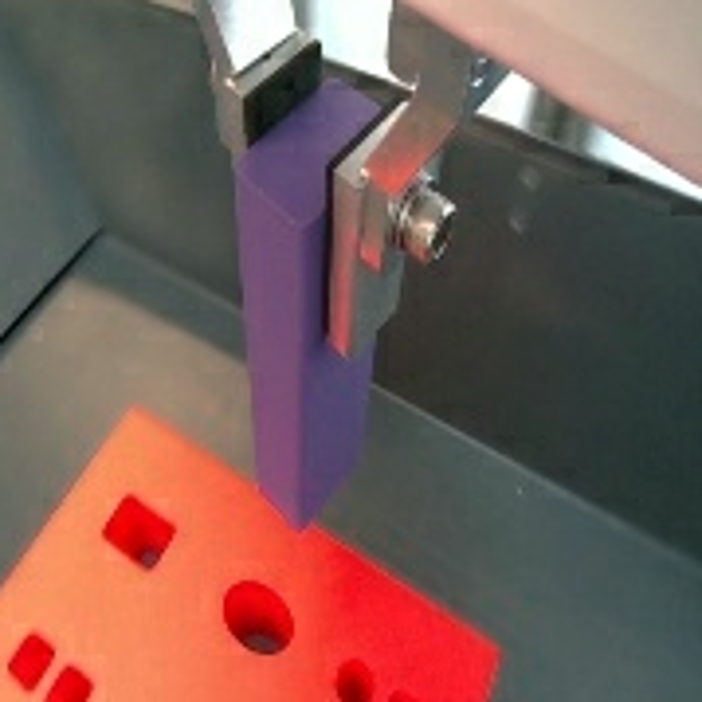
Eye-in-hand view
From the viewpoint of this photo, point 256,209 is 13.1 cm away.
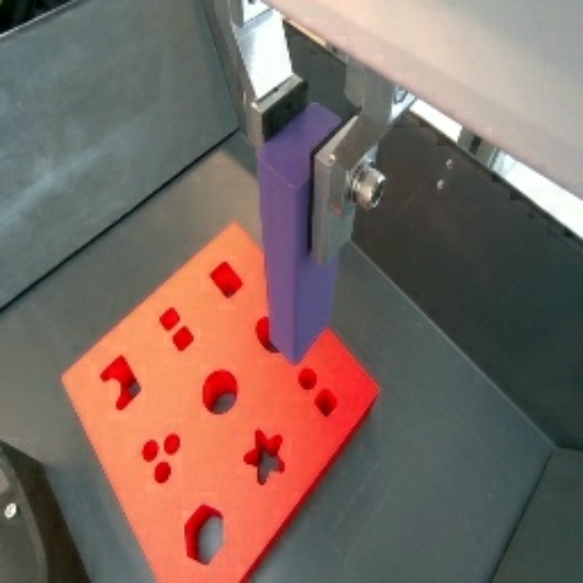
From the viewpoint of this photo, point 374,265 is 47.3 cm away.
